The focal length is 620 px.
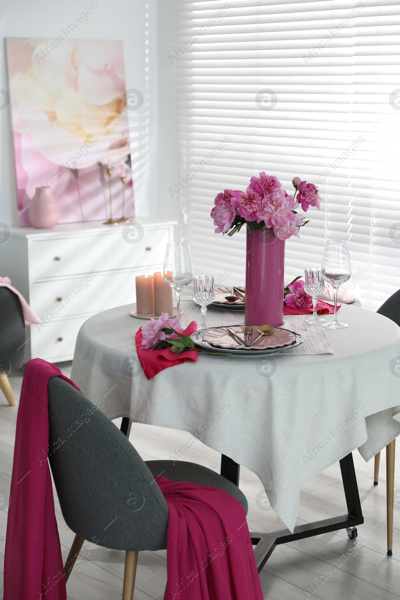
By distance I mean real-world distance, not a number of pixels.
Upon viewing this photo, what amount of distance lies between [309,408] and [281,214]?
55cm

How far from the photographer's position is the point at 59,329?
4039 millimetres

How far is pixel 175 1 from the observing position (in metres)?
4.65

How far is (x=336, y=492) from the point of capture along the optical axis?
258cm

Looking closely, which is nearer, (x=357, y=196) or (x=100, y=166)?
(x=357, y=196)

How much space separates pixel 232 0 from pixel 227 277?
1.90m

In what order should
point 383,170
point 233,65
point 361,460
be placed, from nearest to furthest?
point 361,460, point 383,170, point 233,65

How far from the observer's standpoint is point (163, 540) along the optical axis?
1438mm

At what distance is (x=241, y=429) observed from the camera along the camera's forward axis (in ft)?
5.27

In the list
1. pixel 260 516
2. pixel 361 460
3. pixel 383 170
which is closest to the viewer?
pixel 260 516

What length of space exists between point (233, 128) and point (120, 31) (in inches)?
45.7

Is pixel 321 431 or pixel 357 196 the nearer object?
pixel 321 431

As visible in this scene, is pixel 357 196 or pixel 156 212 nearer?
pixel 357 196

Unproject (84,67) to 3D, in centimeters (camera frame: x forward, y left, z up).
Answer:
(438, 81, 163)

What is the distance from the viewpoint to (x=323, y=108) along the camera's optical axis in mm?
3738

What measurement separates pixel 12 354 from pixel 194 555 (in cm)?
222

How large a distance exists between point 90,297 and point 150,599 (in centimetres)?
251

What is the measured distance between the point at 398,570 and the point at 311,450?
2.48ft

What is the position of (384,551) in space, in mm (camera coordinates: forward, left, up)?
(2170, -642, -874)

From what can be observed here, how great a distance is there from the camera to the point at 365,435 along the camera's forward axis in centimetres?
170

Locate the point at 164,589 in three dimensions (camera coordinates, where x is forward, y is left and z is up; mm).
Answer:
(1984, 113, -923)

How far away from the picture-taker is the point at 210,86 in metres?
4.51

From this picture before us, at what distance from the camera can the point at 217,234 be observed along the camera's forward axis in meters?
4.79
